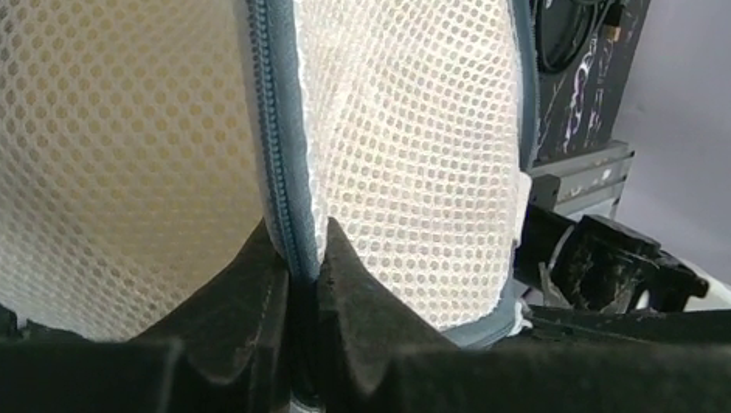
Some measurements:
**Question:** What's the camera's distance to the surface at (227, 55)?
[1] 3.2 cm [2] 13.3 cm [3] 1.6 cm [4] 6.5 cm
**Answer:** 2

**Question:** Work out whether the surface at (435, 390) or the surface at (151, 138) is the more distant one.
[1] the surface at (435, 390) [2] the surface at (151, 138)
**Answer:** 2

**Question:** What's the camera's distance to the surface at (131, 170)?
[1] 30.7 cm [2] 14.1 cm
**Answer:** 2

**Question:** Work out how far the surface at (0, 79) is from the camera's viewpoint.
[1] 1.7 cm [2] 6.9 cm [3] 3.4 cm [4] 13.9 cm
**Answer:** 4

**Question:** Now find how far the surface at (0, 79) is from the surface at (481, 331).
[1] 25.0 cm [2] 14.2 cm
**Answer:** 2

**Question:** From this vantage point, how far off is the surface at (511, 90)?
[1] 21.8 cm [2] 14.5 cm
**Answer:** 1

